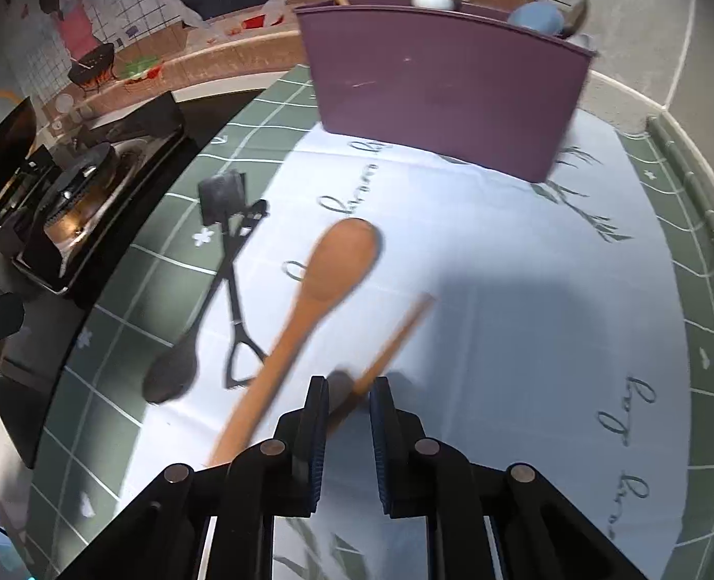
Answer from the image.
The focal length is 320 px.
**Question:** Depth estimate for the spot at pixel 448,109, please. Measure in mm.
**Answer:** The spot at pixel 448,109 sits about 170 millimeters away.

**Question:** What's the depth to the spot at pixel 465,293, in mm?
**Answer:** About 147 millimeters.

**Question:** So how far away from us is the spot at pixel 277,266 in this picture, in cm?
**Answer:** Approximately 16.5 centimeters.

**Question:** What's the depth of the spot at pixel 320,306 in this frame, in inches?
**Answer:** Depth: 5.8 inches.

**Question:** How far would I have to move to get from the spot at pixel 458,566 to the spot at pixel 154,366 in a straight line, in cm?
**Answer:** Roughly 16.1 centimeters.

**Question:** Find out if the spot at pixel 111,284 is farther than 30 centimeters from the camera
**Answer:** nope

